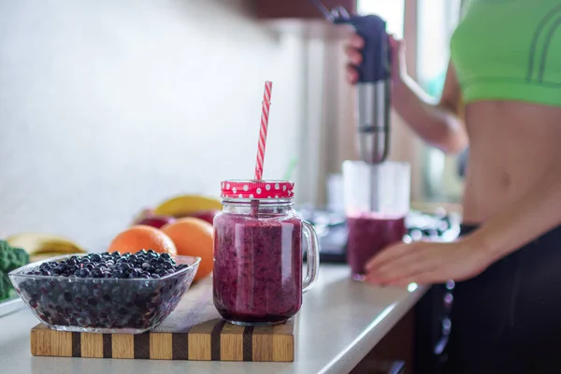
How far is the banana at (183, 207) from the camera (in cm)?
140.2
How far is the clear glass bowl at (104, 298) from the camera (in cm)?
69.7
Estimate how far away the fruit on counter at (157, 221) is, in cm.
123.4
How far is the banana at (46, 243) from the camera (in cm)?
105.8
